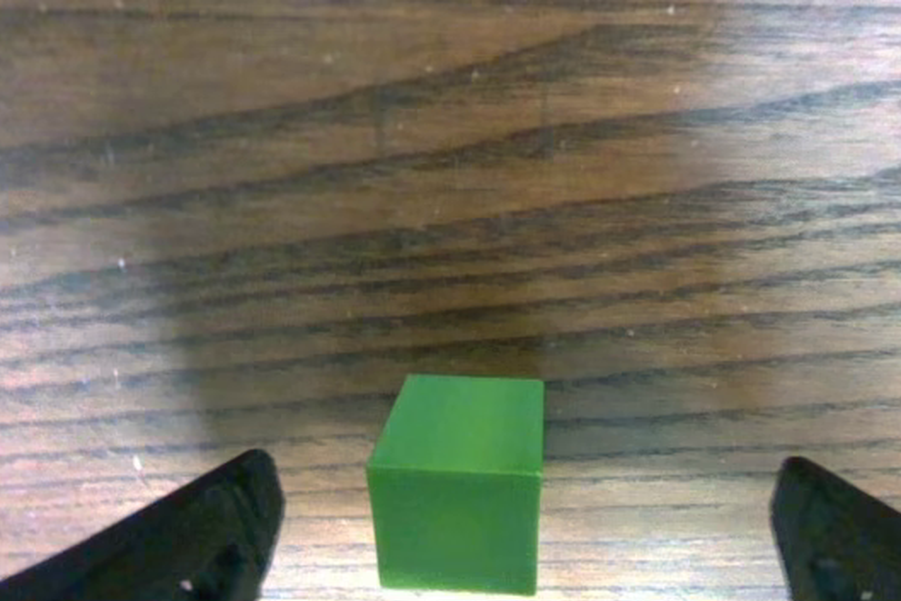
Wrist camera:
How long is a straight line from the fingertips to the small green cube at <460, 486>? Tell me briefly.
It's 21 millimeters.

